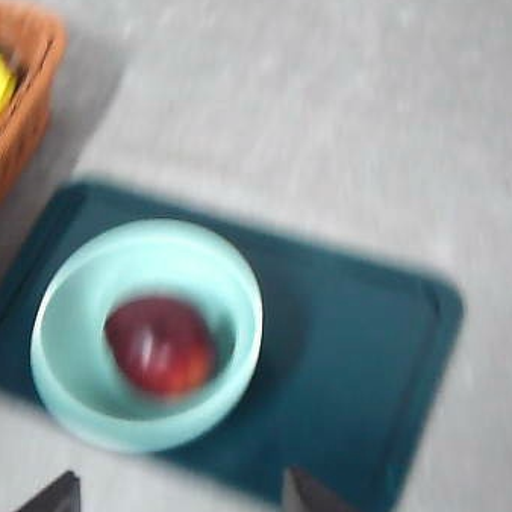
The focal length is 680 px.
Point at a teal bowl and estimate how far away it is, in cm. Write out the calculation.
Pixel: (152, 255)
Opposite edges: (40, 308), (254, 362)
Apparent size = sqrt((254 - 40)**2 + (362 - 308)**2) = 221 px
Actual size ~ 11.9 cm
Depth = focal length * actual size / apparent size = 680 * 11.9 / 221 = 36.6 cm
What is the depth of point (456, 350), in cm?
37.8
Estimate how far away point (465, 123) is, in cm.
43.5
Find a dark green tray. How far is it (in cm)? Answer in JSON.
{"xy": [359, 330], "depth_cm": 38.9}
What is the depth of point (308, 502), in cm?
10.6
